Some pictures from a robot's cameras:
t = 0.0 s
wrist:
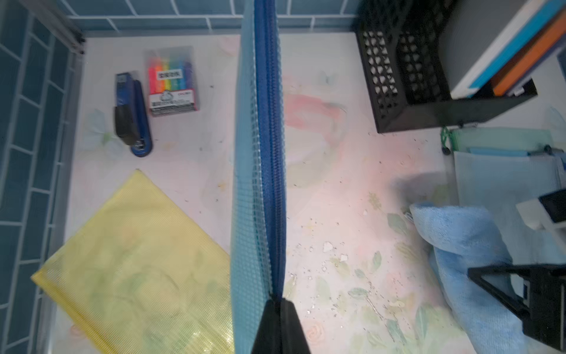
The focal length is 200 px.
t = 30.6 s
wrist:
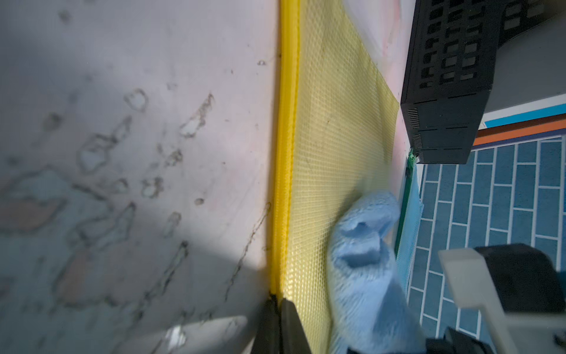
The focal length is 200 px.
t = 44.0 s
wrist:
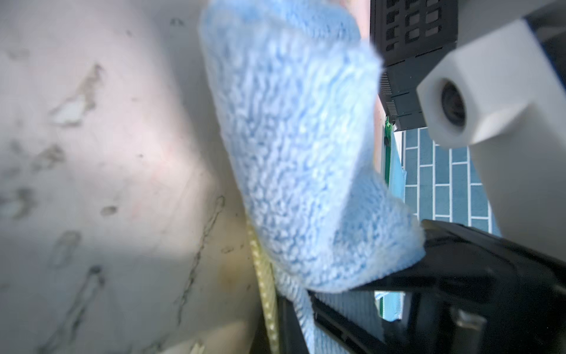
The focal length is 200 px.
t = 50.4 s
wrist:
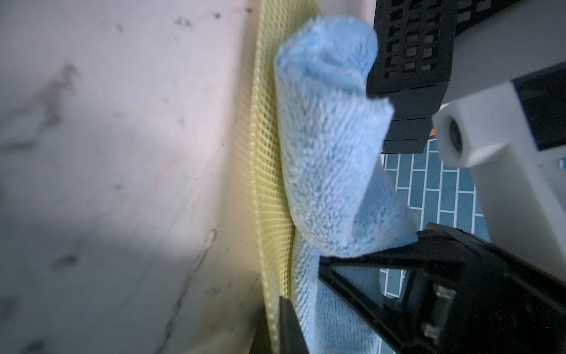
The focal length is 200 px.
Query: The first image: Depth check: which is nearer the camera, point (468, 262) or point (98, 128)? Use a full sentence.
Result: Comparing how far point (468, 262) and point (98, 128) are from the camera, the nearer is point (468, 262).
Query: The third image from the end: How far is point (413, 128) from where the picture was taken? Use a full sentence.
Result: The range from the camera to point (413, 128) is 330 mm.
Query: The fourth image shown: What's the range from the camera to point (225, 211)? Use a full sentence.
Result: Point (225, 211) appears at a camera distance of 68 mm.
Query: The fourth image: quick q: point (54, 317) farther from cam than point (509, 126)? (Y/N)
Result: N.
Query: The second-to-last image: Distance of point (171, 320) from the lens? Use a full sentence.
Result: The distance from the camera to point (171, 320) comes out to 61 mm.
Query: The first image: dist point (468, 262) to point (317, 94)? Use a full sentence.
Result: As the crow flies, point (468, 262) to point (317, 94) is 382 mm.
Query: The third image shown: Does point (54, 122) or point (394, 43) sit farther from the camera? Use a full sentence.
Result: In terms of distance to the camera, between point (54, 122) and point (394, 43) the larger belongs to point (394, 43).
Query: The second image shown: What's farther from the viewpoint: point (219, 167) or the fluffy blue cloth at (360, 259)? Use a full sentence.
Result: Of point (219, 167) and the fluffy blue cloth at (360, 259), the more remote from the camera is the fluffy blue cloth at (360, 259).
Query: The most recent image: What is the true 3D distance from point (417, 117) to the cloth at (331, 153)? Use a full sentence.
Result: The 3D distance between point (417, 117) and the cloth at (331, 153) comes to 324 mm.
